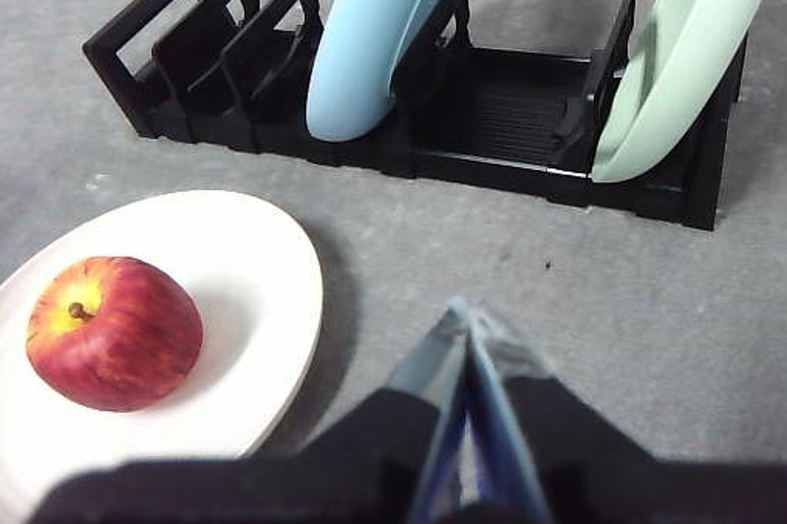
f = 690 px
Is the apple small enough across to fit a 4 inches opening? yes
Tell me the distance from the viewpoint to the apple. ~11.9 inches
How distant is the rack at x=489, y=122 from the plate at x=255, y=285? ~6.9 inches
